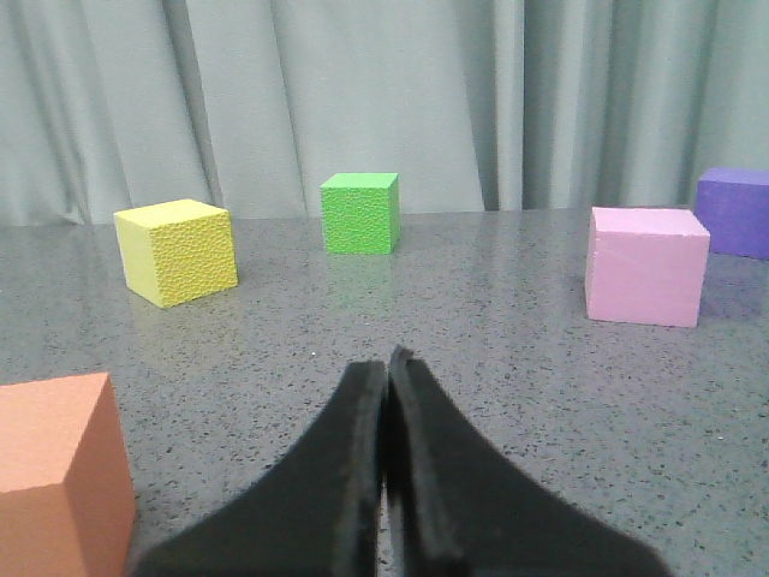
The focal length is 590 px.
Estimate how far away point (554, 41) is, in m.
0.614
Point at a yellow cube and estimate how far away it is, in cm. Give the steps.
Pixel: (177, 247)
Endpoints: (123, 262), (232, 242)
Span in pixels = sqrt((232 - 123)^2 + (262 - 242)^2) = 111 px
True span ≈ 8.2 cm
Distance from the camera = focal length * true span / span in pixels = 590 * 8.2 / 111 = 43.6 cm
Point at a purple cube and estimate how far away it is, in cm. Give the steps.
Pixel: (733, 195)
Endpoints: (731, 168), (731, 254)
Span in pixels = 254 - 168 = 86 px
True span ≈ 7.4 cm
Distance from the camera = focal length * true span / span in pixels = 590 * 7.4 / 86 = 50.8 cm
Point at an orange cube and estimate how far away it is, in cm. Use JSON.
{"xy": [67, 510], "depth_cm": 15.9}
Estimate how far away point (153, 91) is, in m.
0.599
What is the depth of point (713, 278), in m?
0.440
